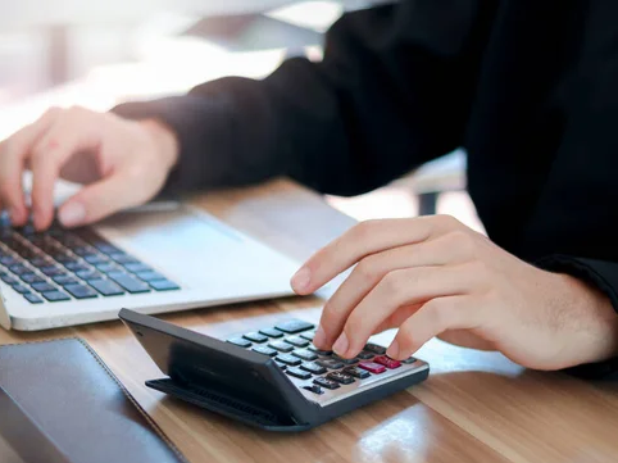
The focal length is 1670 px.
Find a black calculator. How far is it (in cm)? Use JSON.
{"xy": [268, 373], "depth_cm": 93.3}
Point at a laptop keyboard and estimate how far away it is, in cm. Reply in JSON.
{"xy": [67, 266], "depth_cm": 116.5}
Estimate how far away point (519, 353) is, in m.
1.051
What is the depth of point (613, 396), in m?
1.048
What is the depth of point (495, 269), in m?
1.055
